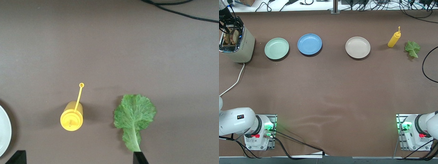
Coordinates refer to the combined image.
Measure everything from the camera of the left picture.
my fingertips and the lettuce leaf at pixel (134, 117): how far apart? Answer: 14.6 inches.
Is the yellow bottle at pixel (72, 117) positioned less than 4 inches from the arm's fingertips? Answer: No.
